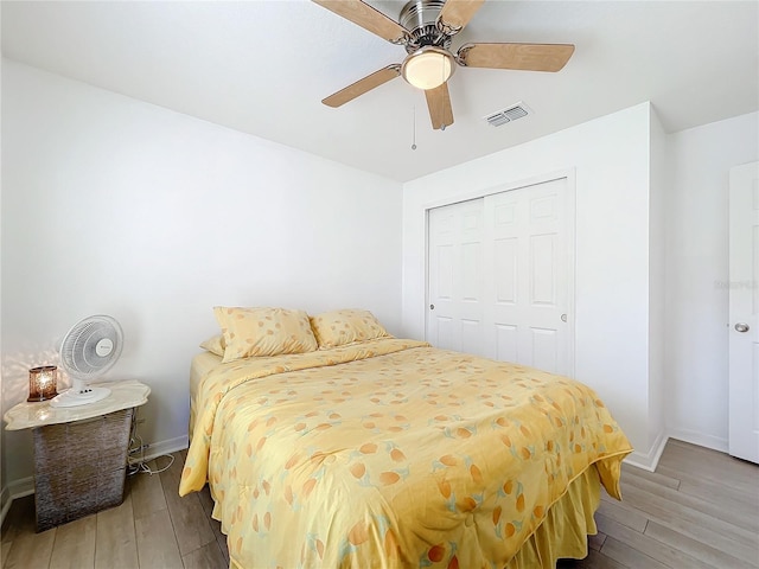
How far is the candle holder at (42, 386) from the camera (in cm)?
176.3
